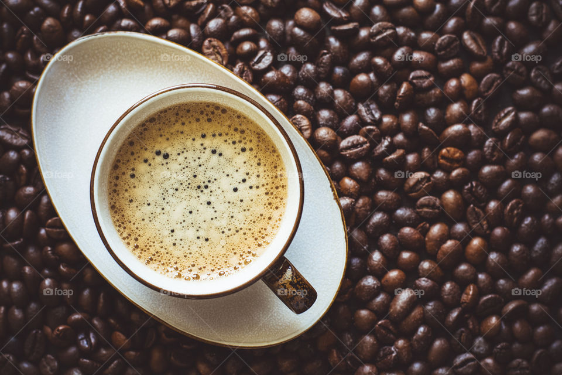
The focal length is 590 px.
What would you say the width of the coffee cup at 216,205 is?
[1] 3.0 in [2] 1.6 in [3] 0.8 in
[1]
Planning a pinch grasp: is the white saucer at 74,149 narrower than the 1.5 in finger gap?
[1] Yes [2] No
[2]
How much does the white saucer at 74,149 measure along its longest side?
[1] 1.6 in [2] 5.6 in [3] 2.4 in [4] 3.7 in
[2]
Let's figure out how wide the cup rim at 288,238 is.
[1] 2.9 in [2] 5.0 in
[1]
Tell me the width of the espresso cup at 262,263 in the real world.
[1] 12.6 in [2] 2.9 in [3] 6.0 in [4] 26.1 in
[2]
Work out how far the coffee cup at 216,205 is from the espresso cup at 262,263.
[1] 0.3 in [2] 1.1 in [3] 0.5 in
[2]
